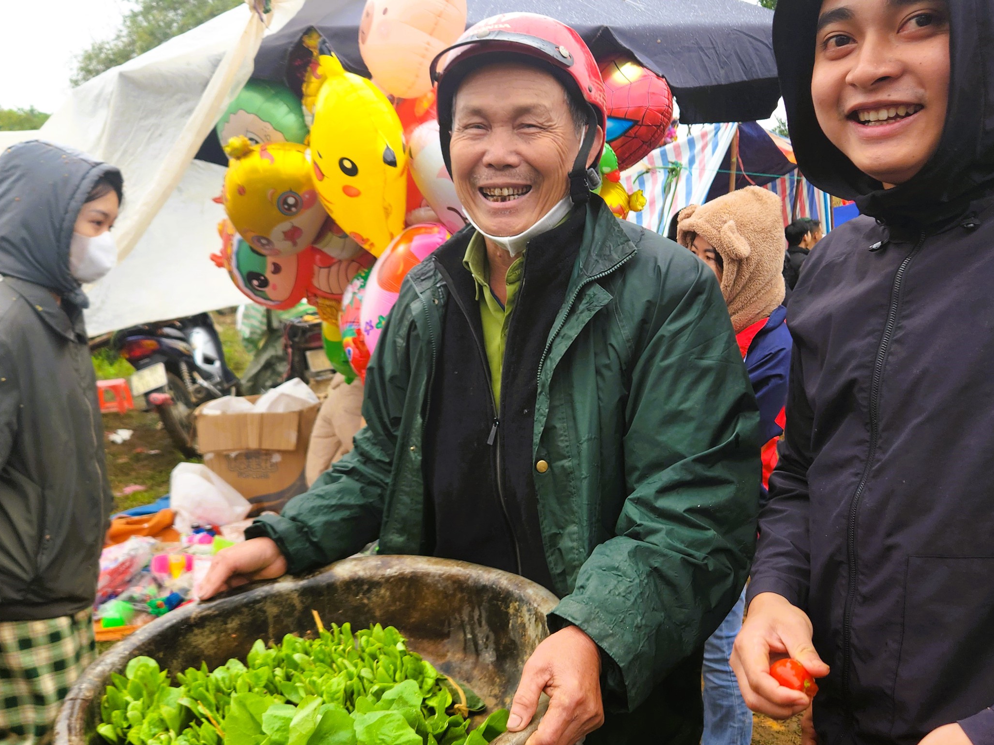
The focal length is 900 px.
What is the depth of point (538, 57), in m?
1.136
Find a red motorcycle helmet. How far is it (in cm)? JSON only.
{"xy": [535, 49], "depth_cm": 111.8}
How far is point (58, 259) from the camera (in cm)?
167.0
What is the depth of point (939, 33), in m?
0.909
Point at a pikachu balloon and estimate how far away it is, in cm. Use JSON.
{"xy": [358, 157], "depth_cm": 208.7}
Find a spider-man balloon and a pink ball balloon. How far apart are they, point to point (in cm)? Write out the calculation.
Spider-man balloon: at (634, 108), depth ≈ 218.8 cm
Pink ball balloon: at (394, 276), depth ≈ 206.9 cm
Gap in the image plane ≈ 70.1 cm
Depth gap = 218.8 − 206.9 = 11.9 cm
Straight-line distance = √(gap in the image plane² + depth gap²) = √(70.1² + 11.9²) = 71.1 cm
